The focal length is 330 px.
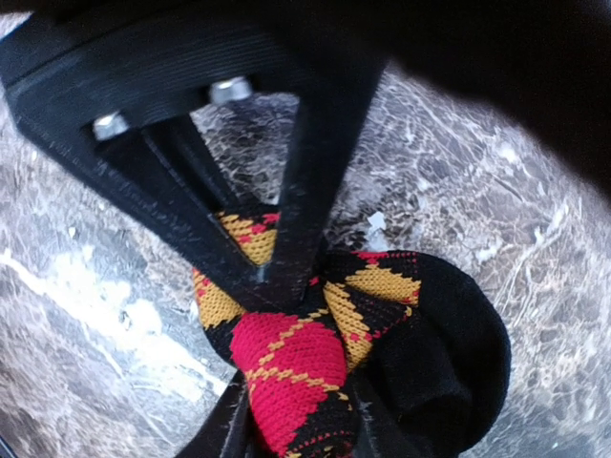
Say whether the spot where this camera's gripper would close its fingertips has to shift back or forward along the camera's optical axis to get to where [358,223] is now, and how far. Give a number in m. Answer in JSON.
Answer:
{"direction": "forward", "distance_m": 0.019}

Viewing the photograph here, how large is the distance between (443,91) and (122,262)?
0.152 meters

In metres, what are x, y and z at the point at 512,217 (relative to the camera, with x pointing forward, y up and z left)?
(0.118, 0.005, -0.091)

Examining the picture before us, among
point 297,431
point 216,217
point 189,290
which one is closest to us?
point 297,431

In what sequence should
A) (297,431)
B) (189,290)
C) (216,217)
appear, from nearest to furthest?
1. (297,431)
2. (216,217)
3. (189,290)

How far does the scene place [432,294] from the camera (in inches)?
3.58

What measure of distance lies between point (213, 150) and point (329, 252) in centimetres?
5.7

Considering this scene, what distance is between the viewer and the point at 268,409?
0.211 ft

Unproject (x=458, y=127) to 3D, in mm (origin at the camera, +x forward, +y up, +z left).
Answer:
(127, 44, -71)

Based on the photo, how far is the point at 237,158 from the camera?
11.7cm

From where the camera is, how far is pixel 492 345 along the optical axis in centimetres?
8.3

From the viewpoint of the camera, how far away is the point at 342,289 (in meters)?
0.089

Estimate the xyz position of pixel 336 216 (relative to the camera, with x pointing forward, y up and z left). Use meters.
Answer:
(0.113, 0.004, -0.014)

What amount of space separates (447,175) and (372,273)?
0.192 ft

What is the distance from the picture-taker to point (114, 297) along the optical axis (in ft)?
0.334

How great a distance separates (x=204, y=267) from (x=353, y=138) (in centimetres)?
4.8

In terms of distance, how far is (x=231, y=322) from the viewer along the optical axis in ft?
0.283

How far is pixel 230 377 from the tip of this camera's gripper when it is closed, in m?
0.022

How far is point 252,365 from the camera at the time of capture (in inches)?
2.84

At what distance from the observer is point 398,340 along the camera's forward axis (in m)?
0.084

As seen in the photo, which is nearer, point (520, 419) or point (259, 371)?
point (259, 371)

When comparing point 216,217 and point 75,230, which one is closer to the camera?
point 216,217

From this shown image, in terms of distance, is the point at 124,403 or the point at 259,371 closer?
the point at 259,371

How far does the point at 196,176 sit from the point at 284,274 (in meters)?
0.034

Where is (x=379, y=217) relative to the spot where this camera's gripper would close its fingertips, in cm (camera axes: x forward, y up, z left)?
(2.1, 5.6, -2.9)

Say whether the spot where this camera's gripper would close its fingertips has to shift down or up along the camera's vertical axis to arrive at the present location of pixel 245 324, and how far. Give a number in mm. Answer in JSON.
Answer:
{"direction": "up", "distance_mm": 26}

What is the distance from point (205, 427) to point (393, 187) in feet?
0.327
